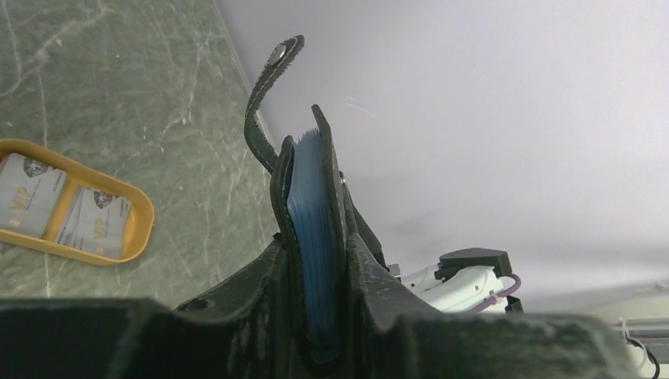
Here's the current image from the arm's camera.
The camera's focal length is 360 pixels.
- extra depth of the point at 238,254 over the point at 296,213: 545 millimetres.
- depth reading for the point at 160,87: 608 millimetres.
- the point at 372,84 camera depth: 726 millimetres.
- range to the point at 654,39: 528 millimetres.
